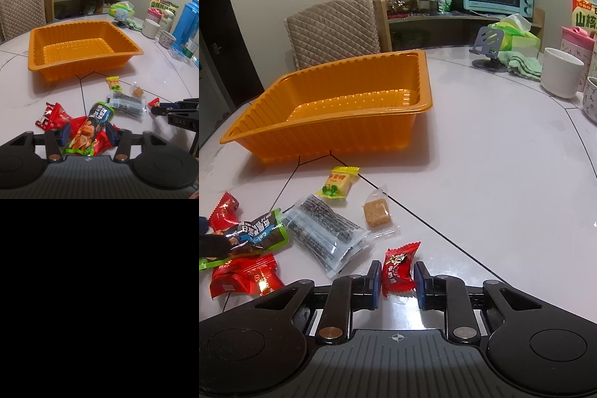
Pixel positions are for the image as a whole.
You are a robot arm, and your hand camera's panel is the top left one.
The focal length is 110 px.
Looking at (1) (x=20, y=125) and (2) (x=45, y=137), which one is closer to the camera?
(2) (x=45, y=137)

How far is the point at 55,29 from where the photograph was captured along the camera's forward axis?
0.297 m

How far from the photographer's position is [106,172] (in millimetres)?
50

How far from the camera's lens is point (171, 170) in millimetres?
43

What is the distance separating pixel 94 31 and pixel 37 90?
28.9 cm

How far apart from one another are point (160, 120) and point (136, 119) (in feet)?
0.222

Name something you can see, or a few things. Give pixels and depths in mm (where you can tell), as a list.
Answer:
- orange tray [76,64]
- pale round tabletop [144,69]: 339 mm

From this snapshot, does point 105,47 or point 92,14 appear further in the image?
point 92,14

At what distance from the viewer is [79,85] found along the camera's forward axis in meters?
0.262

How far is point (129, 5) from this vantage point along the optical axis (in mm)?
496

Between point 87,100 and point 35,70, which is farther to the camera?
point 87,100

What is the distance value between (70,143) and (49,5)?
1056 millimetres

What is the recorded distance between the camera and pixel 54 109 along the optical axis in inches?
7.39

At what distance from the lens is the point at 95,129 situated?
173 mm

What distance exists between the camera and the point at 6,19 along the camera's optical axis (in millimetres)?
524

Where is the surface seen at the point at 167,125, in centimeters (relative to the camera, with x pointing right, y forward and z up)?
(17.1, 24.5, -6.5)

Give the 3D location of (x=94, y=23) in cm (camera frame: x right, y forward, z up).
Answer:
(-1.3, 33.7, 26.6)

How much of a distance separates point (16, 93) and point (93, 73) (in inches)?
7.98
